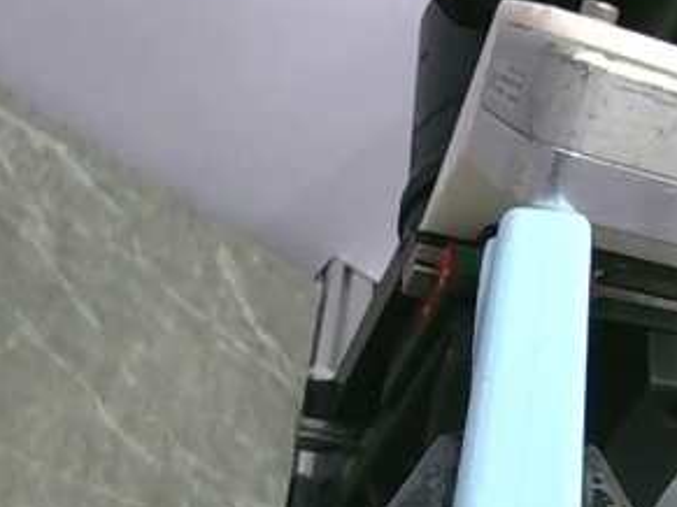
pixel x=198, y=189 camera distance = 84.6 cm
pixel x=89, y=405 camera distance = 58.4 cm
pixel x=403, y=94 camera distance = 79.3 cm
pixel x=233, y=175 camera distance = 83.7 cm
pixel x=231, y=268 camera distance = 77.4 cm
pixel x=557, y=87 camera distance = 13.5 cm
